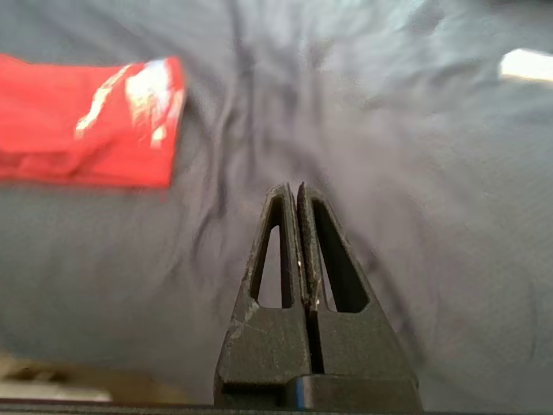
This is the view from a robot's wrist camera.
**Question:** The spot at pixel (x=206, y=97) and the spot at pixel (x=424, y=35): which one is nearer to the camera?
**Answer:** the spot at pixel (x=206, y=97)

**Question:** From this vantage point, how far off is the spot at pixel (x=368, y=312)? No need to be exact.
**Answer:** roughly 0.09 meters

**Question:** What's the depth of the spot at pixel (x=341, y=157) in this frame? No need to be exact.
**Answer:** roughly 0.39 meters

**Question:** At what distance from the camera does the spot at pixel (x=419, y=251) appear? No need to be exact.
**Answer:** roughly 0.33 meters

**Question:** Can you tell how far the spot at pixel (x=451, y=191) is from the camera? No need to be exact.
**Answer:** roughly 0.37 meters

